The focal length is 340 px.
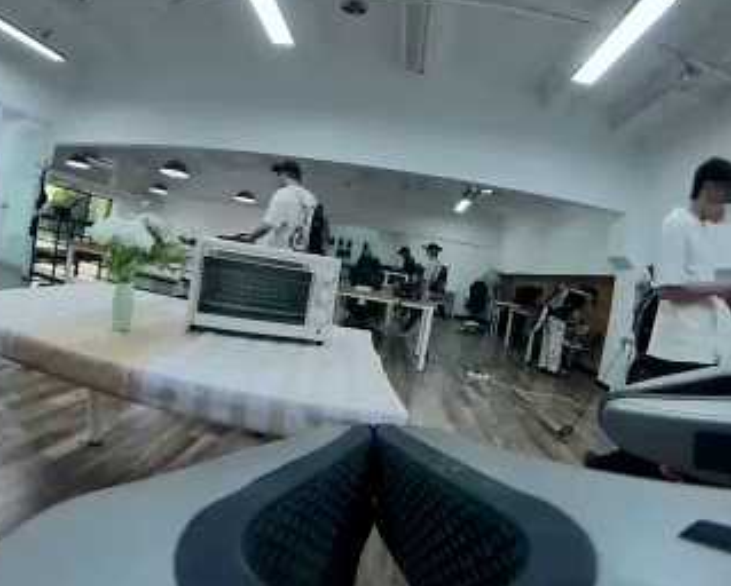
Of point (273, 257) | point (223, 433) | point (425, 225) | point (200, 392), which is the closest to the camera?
point (200, 392)

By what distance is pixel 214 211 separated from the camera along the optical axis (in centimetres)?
509.6

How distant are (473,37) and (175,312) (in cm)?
399.0

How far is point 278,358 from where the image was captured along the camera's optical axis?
0.909 meters

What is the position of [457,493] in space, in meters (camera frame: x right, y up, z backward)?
(0.021, -0.047, -0.074)

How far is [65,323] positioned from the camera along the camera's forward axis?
762 mm

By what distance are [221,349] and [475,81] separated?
4373mm

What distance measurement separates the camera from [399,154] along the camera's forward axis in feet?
12.884

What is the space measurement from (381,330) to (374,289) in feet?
3.974

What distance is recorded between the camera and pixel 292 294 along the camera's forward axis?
3.510 feet

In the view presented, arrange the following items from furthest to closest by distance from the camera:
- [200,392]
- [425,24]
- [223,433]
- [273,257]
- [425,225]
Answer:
[425,225] > [425,24] > [223,433] > [273,257] > [200,392]

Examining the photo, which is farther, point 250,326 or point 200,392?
point 250,326

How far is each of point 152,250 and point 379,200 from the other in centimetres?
483.1

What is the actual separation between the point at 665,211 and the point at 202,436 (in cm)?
490.2

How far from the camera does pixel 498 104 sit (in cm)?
378.2

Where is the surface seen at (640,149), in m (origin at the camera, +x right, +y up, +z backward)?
(3.677, 1.844, -3.658)

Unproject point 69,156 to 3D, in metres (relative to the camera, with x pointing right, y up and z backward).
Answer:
(-4.832, 2.118, -4.389)

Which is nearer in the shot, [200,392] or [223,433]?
[200,392]

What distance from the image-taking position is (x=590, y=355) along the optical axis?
4573 mm

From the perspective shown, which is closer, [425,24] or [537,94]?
[425,24]

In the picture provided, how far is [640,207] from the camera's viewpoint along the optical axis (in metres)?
3.663

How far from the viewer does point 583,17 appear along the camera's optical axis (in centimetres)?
238.6

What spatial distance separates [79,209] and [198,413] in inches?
230.10
